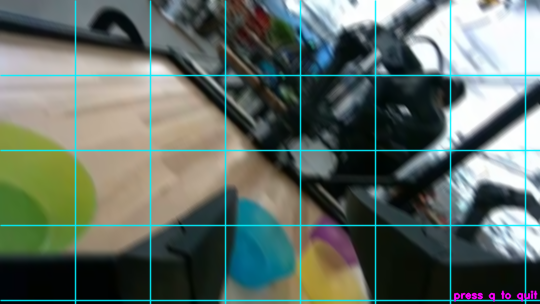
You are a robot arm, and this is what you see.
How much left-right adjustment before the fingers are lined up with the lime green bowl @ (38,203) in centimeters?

20.4 centimeters left, roughly.

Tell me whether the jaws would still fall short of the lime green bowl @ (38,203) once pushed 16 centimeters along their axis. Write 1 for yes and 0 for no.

0

